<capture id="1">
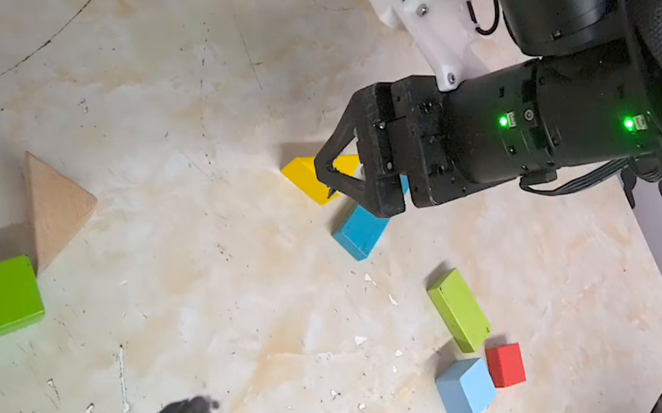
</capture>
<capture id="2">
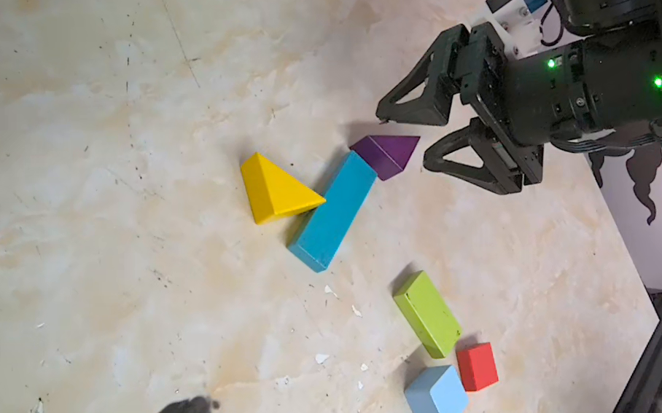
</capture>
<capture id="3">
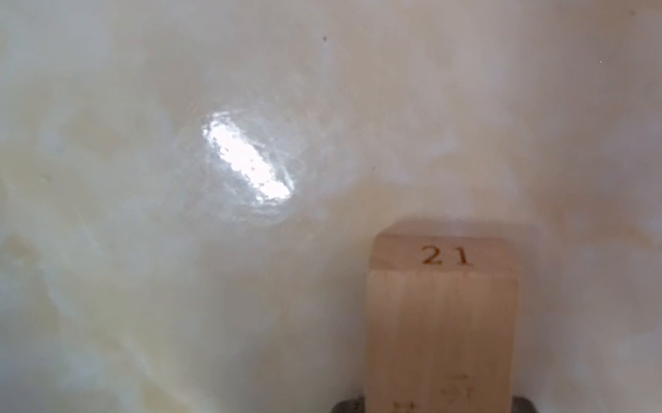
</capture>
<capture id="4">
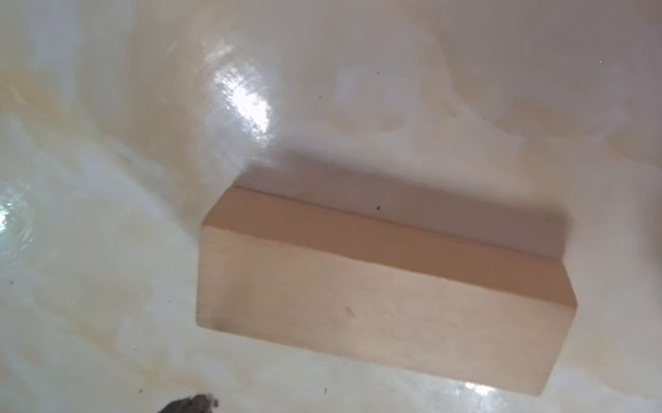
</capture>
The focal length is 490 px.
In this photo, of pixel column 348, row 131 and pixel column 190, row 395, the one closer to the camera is pixel column 348, row 131.
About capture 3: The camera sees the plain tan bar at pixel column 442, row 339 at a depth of 3.0 inches.
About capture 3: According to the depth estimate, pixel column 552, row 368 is 3.5 inches from the camera.
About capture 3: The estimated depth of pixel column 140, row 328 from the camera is 4.0 inches.
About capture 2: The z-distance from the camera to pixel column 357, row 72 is 17.3 inches.
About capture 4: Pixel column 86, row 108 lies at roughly 4.2 inches from the camera.
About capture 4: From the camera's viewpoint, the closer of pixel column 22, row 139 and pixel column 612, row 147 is pixel column 612, row 147.
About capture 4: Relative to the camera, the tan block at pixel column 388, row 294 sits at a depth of 3.8 inches.
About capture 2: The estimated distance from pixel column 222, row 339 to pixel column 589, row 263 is 17.8 inches.
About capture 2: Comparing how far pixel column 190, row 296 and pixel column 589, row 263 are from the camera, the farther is pixel column 589, row 263.
